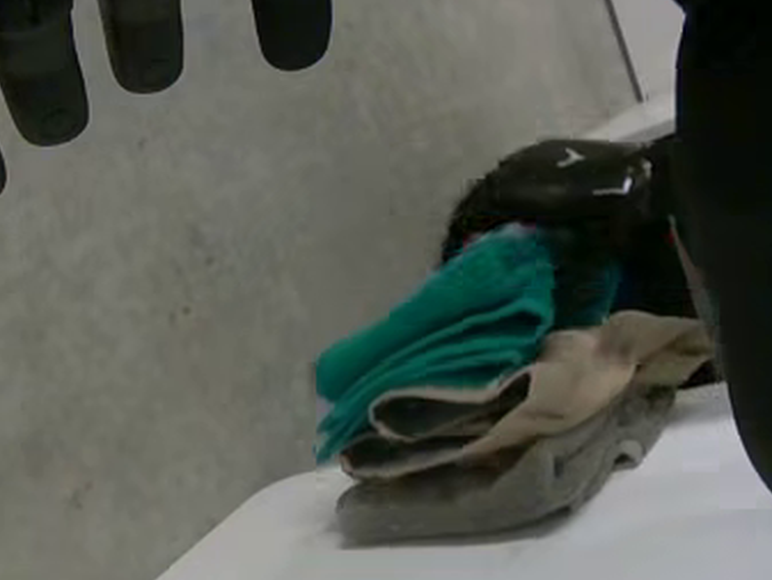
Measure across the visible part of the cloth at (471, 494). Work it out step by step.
True span ≈ 24.7 cm
Edge pixels: (347, 537), (661, 429)
Apparent span = √((661 - 347)² + (537 - 429)²) = 332 px
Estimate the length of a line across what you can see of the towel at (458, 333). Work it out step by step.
True span ≈ 20.6 cm
Edge pixels: (320, 432), (553, 266)
Apparent span = √((553 - 320)² + (432 - 266)²) = 286 px
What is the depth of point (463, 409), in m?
0.58
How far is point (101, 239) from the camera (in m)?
0.88
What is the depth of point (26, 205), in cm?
81.4
